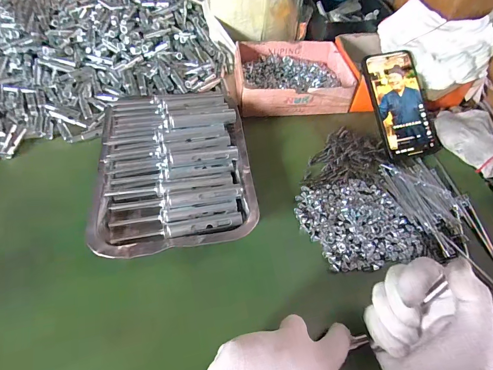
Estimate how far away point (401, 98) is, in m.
0.429
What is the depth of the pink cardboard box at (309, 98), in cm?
49.1
